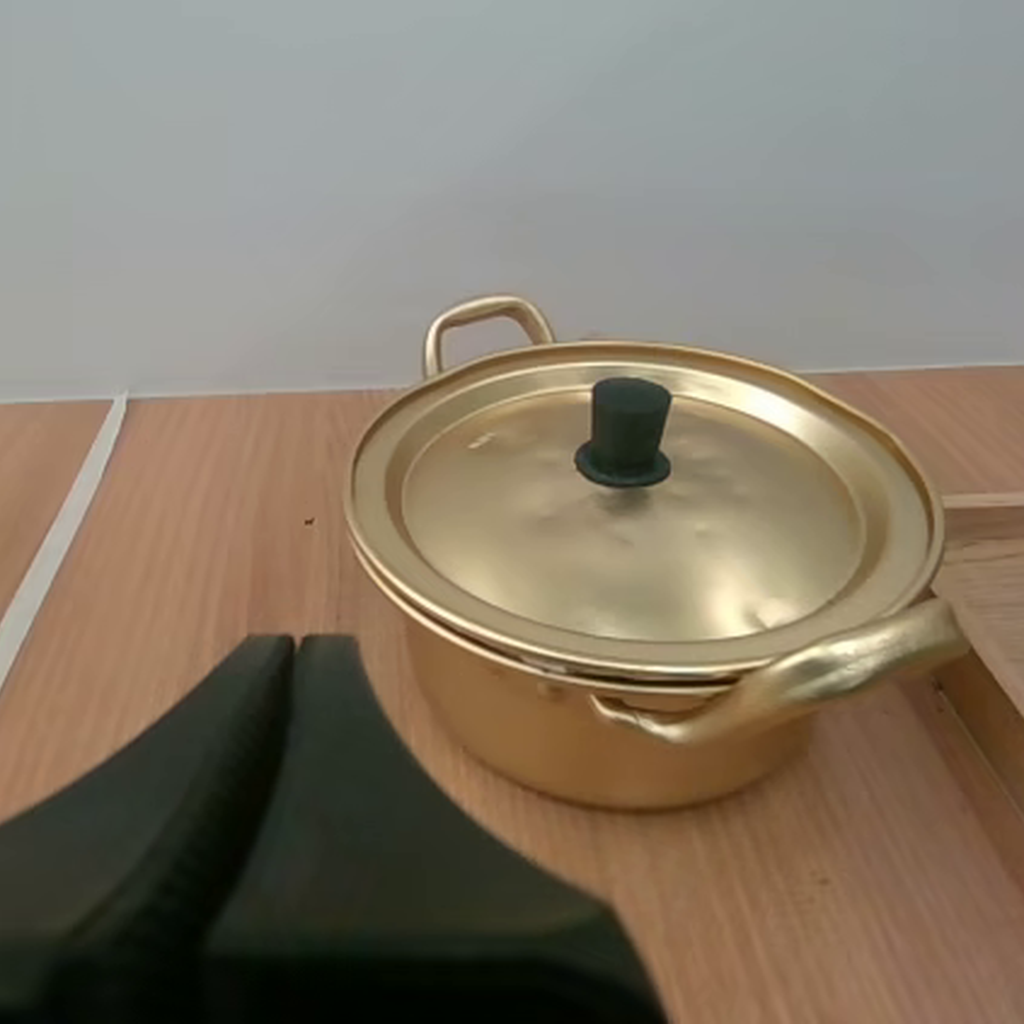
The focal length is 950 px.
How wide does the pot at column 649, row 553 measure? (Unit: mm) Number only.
160
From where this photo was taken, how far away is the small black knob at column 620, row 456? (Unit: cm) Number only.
27.2
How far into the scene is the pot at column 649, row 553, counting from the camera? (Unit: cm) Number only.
24.9
